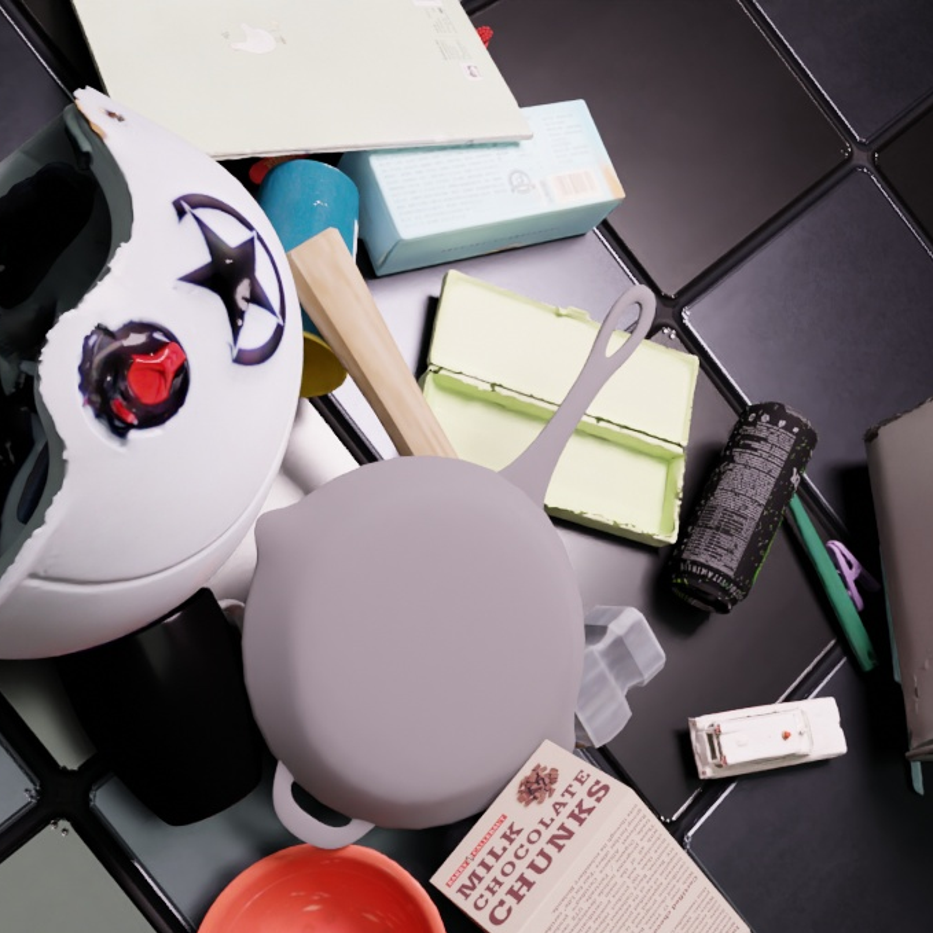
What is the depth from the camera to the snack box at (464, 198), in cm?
80.4
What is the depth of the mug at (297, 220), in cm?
72.7
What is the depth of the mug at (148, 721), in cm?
64.4
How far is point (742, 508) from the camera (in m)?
0.780
